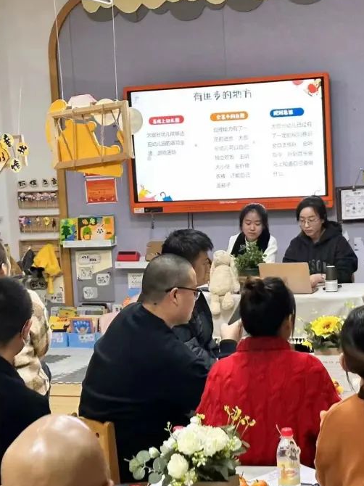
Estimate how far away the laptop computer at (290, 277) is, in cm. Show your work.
Endpoints: (260, 277), (311, 277)
Physical size ≈ 33.0 cm
Size in the image = 311 - 260 = 51 px
Focal length ≈ 840 px
Distance = focal length · physical size / size in the image = 840 · 33.0 / 51 = 543.5 cm
